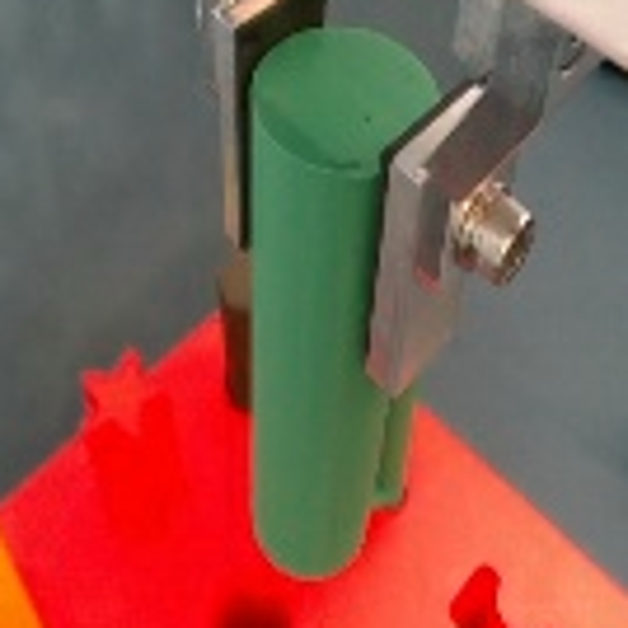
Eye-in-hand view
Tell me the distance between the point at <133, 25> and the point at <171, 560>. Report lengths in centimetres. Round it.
The distance is about 23 centimetres.

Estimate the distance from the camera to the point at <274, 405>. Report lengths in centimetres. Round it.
Depth: 15 centimetres.

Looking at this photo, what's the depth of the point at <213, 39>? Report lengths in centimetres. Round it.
It's about 13 centimetres away.

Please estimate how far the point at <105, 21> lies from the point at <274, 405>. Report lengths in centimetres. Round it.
Straight line: 31 centimetres.

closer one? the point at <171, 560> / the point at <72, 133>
The point at <171, 560> is in front.

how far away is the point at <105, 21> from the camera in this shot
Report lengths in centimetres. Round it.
Looks like 41 centimetres.

